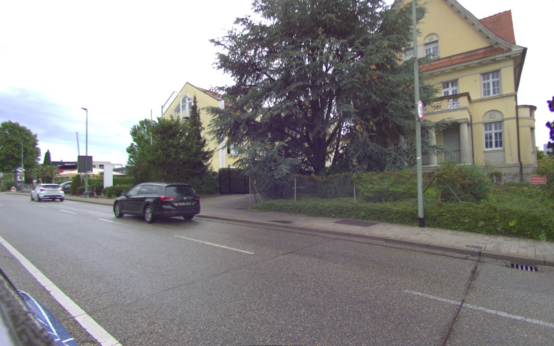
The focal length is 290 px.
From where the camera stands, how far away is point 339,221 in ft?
32.1

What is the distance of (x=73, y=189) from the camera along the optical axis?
32.3 metres

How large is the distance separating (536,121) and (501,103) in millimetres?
6422

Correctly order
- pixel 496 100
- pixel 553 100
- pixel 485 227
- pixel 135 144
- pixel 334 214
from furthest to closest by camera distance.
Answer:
pixel 135 144
pixel 496 100
pixel 553 100
pixel 334 214
pixel 485 227

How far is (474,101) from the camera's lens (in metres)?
19.1

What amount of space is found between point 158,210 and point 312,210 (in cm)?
567

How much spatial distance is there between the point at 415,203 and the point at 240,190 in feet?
57.7

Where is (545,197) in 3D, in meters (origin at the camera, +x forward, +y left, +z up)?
(8.24, -7.80, -0.70)

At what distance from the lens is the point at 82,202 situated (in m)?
23.4

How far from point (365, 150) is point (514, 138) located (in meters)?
11.8

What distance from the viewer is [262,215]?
40.1 feet

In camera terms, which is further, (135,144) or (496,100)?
(135,144)

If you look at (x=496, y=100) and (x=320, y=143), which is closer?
(x=320, y=143)

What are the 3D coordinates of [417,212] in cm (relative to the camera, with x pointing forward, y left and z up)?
(880, -441, -120)

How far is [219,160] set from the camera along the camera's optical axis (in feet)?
115

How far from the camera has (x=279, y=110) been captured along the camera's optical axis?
12.0m

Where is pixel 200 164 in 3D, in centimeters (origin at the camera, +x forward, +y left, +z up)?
(2345, 587, 58)

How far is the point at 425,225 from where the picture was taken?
851cm

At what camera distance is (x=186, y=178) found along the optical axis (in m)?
21.0

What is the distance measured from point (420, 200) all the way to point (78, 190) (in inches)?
1354

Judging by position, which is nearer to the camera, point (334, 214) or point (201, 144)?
point (334, 214)

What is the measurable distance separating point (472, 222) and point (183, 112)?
38720 millimetres

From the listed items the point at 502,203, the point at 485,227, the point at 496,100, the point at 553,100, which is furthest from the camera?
the point at 496,100
